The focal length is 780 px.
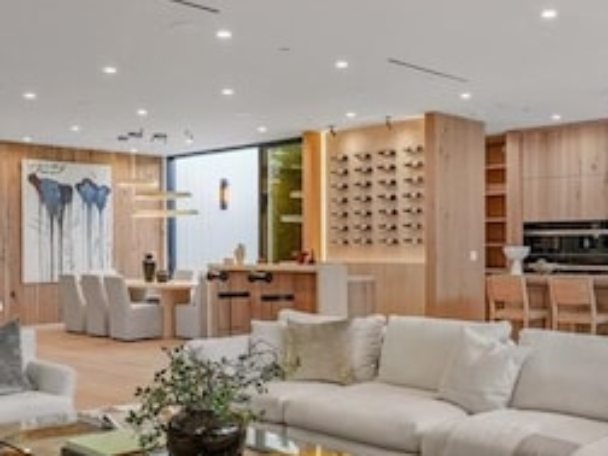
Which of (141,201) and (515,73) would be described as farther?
(141,201)

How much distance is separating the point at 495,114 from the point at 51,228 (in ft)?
23.7

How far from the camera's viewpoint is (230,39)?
625 centimetres

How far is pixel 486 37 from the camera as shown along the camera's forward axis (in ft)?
19.5

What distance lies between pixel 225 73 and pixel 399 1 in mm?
2665

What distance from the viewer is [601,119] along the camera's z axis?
9.72 metres

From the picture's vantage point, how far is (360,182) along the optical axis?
1043 centimetres

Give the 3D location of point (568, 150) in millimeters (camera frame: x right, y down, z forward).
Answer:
(3568, -1038, 10226)

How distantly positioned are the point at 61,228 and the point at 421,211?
6.23m

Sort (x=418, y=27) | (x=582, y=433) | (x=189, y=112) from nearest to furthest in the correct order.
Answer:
(x=582, y=433) → (x=418, y=27) → (x=189, y=112)

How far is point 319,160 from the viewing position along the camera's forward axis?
1089cm

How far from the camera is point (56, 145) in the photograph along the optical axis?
1283 cm

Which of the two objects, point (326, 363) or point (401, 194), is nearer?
point (326, 363)

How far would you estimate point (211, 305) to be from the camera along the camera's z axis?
10430mm

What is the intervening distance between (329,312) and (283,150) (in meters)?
3.45

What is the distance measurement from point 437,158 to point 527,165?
2120 millimetres

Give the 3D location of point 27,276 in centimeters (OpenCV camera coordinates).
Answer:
(-414, 76, 1263)

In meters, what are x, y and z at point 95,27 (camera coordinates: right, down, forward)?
(-1.48, -1.45, 6.03)

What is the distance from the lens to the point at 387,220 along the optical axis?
9.97 metres

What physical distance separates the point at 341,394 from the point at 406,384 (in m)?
0.38

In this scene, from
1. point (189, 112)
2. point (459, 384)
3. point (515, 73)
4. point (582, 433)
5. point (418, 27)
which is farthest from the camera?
point (189, 112)

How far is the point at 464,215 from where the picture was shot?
9.67 metres
